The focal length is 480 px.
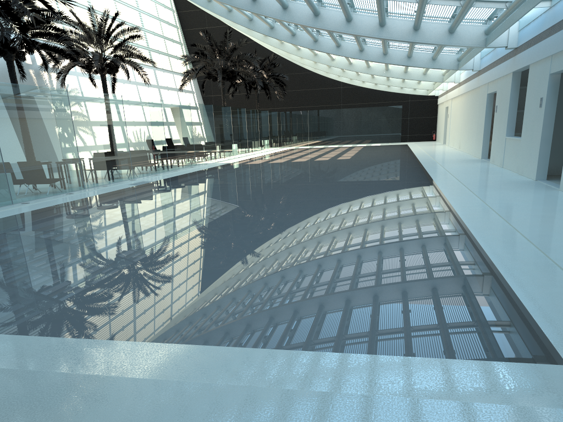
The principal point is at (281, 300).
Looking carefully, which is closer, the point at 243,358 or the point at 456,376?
the point at 456,376

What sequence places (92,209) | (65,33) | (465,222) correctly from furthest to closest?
(65,33), (92,209), (465,222)

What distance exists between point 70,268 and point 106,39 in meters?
19.8

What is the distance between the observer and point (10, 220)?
9284 millimetres

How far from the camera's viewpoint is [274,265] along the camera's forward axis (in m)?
5.36

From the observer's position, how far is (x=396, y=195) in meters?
10.1

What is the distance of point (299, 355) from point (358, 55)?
1944 centimetres

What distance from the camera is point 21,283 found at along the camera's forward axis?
512cm

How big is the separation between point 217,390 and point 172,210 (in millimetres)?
7374

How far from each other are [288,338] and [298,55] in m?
25.7

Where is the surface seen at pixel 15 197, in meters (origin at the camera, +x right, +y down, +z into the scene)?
(-6.23, -2.41, 11.24)

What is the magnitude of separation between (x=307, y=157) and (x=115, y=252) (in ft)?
63.9

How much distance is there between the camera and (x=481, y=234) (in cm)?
630

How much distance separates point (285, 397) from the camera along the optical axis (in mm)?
2622

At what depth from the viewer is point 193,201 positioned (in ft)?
34.7

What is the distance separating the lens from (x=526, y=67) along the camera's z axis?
12476mm

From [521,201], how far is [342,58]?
19856 millimetres

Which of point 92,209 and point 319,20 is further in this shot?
point 319,20

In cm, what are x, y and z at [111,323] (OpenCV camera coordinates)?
(-138, 19, 390)

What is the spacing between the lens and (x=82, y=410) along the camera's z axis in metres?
2.58

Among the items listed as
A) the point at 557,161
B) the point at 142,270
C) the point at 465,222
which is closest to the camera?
the point at 142,270

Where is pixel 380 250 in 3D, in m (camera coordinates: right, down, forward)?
(1.19, -0.59, 5.76)

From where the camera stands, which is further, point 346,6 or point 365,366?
point 346,6
